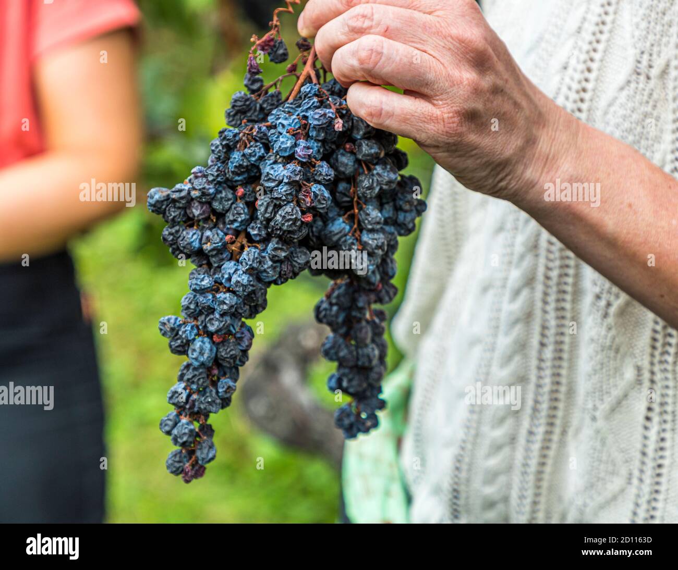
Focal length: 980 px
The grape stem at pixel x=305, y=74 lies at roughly 563 mm from the camera.
